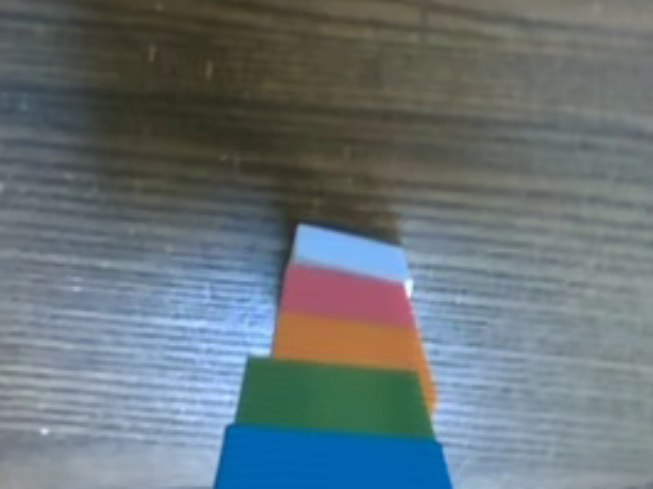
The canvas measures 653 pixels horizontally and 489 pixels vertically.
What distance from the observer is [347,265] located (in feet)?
0.559

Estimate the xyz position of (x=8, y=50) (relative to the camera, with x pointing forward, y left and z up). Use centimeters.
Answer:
(18.3, 7.0, 4.3)

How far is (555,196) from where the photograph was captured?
19.3cm

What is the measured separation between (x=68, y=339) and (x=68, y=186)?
1.53 inches

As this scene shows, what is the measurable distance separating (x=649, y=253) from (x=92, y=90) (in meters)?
0.137

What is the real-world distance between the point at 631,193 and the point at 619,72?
0.028 metres

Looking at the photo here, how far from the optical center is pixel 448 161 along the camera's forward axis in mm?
190

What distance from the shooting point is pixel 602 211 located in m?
0.194

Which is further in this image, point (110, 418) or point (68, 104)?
point (110, 418)

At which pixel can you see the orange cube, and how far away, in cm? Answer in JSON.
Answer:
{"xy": [352, 339], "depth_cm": 13.1}

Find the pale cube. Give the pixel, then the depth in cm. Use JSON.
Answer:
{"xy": [352, 253], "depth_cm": 17.9}

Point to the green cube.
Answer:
(335, 396)

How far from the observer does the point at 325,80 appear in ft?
0.609

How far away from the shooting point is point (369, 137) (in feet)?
0.620

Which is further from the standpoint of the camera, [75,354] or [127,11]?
[75,354]

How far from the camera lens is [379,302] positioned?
152 millimetres

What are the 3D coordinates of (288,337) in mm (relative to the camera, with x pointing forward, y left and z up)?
(133, 6, -15)

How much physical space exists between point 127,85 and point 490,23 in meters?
0.082

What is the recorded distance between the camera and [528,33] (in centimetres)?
18.3
